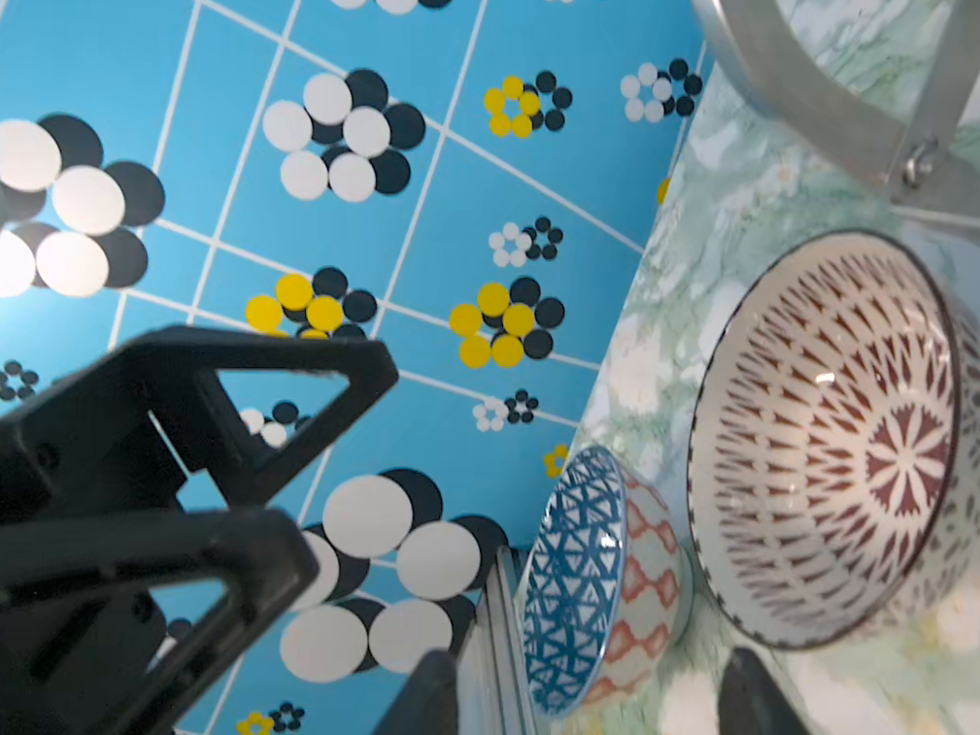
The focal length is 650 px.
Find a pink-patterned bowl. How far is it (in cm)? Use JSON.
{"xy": [854, 417], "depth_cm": 22.7}
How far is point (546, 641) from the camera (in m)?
0.342
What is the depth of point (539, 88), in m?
0.544
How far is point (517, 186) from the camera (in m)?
0.560
